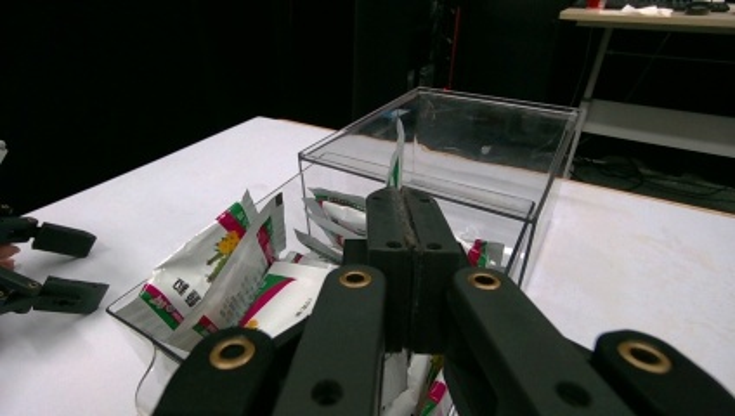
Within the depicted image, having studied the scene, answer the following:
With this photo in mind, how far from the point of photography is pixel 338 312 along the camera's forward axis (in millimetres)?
63

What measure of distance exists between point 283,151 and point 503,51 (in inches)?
56.75

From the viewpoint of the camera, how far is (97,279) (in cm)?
31.9

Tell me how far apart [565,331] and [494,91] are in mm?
1661

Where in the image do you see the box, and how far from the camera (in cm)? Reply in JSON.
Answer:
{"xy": [486, 113], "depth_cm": 35.9}

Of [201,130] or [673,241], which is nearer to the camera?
[673,241]

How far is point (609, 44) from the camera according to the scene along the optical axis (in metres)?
1.59

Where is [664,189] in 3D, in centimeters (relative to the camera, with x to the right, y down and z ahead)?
(137.8, -8.3, 172.8)

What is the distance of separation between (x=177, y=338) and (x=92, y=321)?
176 millimetres

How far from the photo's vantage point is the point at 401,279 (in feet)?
0.27

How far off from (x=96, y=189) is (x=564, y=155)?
49.7cm

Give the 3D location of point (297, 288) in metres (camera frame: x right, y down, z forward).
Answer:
(-0.035, 0.041, 0.189)

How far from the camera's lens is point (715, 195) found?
1.68m

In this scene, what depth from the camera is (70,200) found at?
429 millimetres

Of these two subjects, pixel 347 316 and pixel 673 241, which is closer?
pixel 347 316

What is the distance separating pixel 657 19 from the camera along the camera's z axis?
110.5 centimetres

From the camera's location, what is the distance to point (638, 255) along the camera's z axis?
1.077 feet

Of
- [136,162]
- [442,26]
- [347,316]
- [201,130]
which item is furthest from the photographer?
[442,26]
